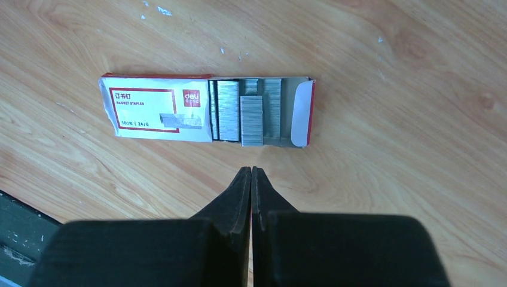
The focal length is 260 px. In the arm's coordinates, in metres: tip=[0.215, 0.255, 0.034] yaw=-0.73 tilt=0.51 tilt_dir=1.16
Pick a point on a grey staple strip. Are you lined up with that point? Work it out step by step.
Grey staple strip: at (250, 101)
Where the gripper would land: (248, 157)
Gap right in the picture: about 0.005 m
Gap up in the picture: about 0.039 m
Picture right, in the arm's axes = (cos(yaw), sin(yaw)) = (cos(-0.73), sin(-0.73)) = (0.745, -0.667)
Picture up, in the arm's axes = (-sin(yaw), cos(yaw)) = (0.667, 0.745)
Move = gap right * picture right + gap up * picture up = 0.005 * (0.745, -0.667) + 0.039 * (0.667, 0.745) = (0.030, 0.026) m
New position = tip + move = (0.215, 0.255) + (0.030, 0.026) = (0.245, 0.281) m
Length of the move = sqrt(0.030^2 + 0.026^2) = 0.040 m
Lined up (within 0.02 m)? 0.040 >= 0.02, so no
